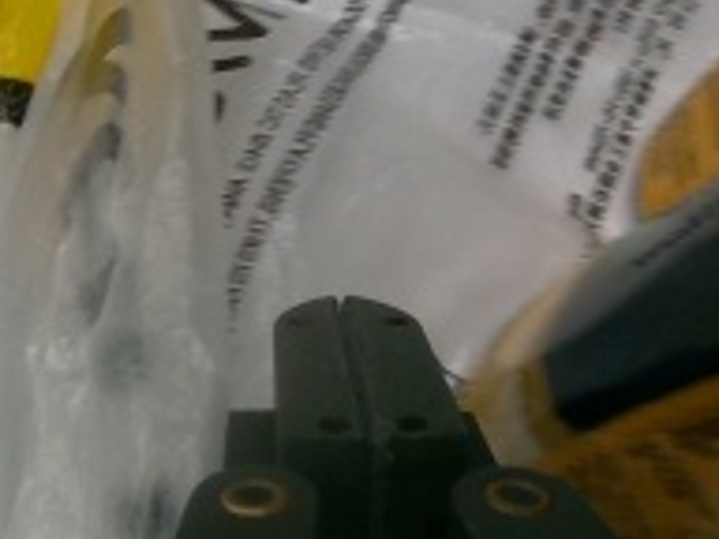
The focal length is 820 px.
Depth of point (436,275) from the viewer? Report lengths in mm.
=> 144 millimetres
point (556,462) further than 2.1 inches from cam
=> yes
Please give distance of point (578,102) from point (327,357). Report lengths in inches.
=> 3.8 inches
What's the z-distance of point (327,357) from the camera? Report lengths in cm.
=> 9.3 centimetres
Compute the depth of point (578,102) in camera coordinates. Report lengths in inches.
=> 6.5 inches
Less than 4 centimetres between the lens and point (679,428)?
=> no
